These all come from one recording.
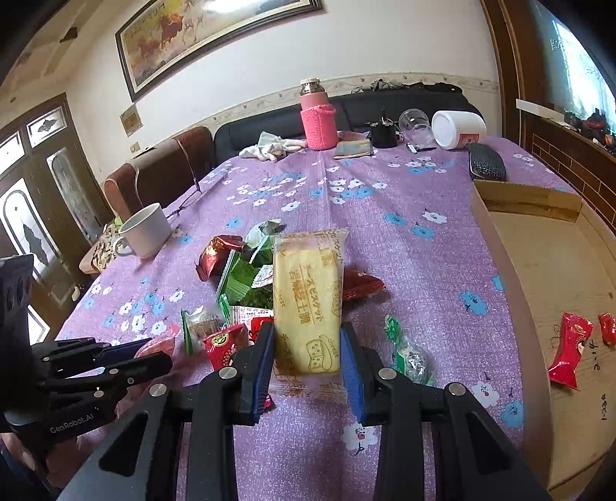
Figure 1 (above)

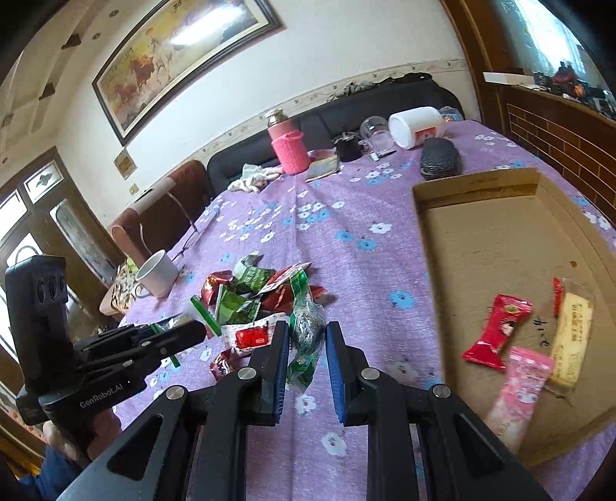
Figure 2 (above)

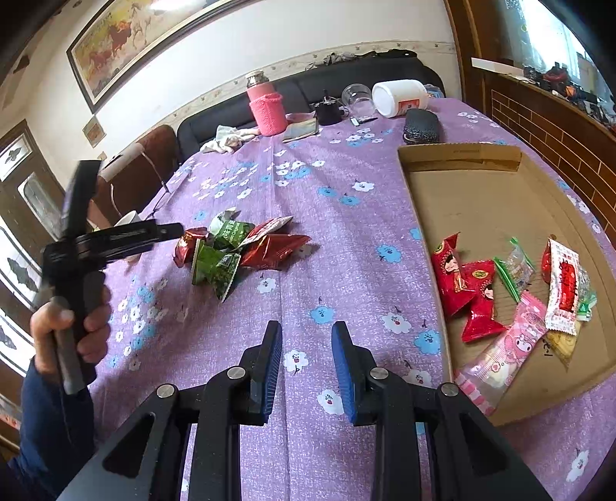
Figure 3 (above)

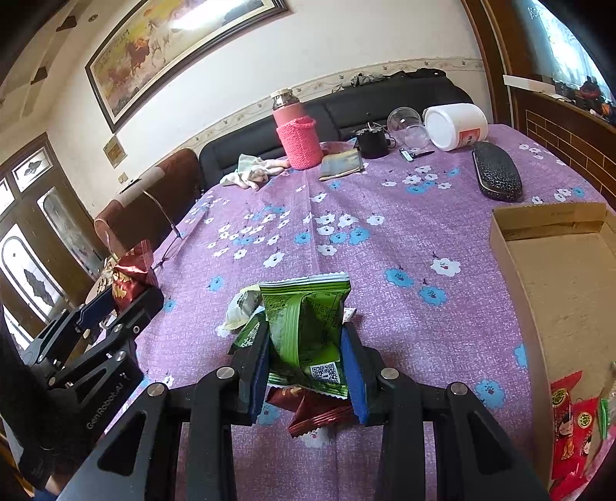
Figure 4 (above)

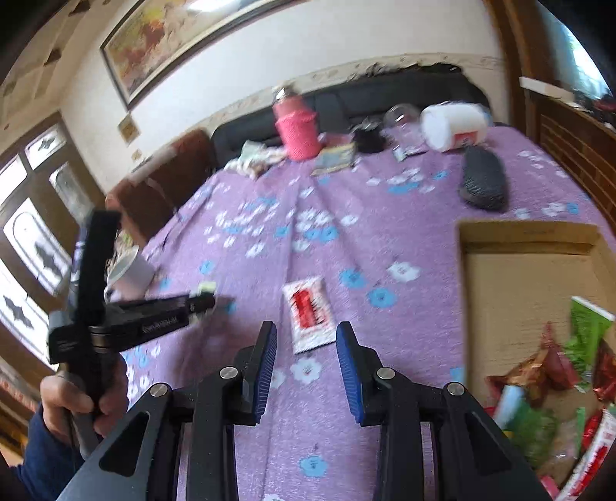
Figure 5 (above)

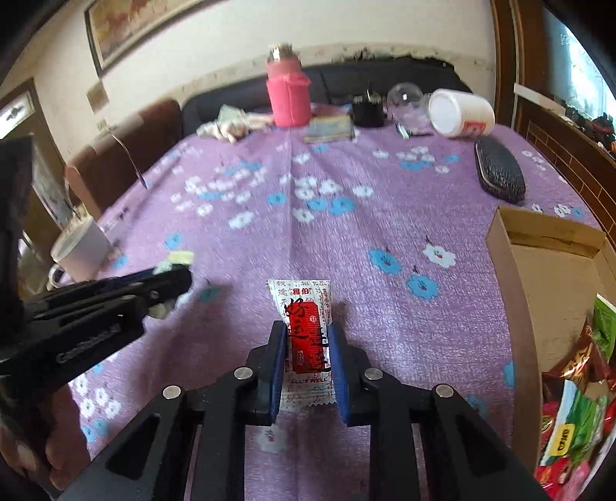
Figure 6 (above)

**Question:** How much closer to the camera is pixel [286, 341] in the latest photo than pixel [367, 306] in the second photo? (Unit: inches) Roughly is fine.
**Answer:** 4

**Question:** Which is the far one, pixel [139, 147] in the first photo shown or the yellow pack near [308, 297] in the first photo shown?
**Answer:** pixel [139, 147] in the first photo shown

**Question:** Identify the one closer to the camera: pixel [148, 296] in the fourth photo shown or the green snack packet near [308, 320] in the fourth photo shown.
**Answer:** green snack packet near [308, 320] in the fourth photo shown

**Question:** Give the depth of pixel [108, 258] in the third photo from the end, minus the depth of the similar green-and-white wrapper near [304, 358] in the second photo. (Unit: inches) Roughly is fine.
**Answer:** 78

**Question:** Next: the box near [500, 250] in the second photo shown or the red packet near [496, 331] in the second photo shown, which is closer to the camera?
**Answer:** red packet

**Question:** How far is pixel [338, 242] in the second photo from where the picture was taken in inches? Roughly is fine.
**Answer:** 12

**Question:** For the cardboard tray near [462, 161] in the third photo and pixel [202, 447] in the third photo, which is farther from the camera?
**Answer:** cardboard tray near [462, 161] in the third photo

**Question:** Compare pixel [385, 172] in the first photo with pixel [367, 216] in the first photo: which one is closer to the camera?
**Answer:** pixel [367, 216] in the first photo

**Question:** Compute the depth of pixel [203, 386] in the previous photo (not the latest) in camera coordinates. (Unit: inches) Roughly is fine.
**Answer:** 3

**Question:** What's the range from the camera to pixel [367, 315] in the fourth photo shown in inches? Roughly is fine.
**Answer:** 7

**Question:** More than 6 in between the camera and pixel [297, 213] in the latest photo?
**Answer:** yes

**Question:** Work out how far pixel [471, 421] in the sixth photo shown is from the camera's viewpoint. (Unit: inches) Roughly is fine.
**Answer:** 2

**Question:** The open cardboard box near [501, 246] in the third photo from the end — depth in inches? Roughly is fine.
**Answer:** 6

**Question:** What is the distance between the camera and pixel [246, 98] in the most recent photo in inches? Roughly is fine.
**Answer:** 45

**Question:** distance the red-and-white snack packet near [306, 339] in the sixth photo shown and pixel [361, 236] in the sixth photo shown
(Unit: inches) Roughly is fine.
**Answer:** 4

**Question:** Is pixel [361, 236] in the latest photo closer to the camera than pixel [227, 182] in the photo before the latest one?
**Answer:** yes

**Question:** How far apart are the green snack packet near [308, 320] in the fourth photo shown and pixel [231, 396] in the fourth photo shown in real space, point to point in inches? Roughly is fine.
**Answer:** 2

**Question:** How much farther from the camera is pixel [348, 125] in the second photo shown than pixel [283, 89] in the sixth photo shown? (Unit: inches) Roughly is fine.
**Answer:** 36

